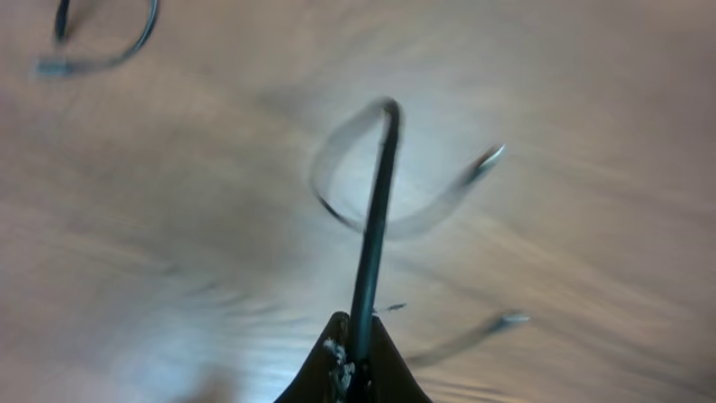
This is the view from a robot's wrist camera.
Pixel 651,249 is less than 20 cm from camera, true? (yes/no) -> No
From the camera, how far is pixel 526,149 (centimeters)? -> The depth is 38.2 cm.
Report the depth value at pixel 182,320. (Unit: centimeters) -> Somewhere near 33.7 cm.
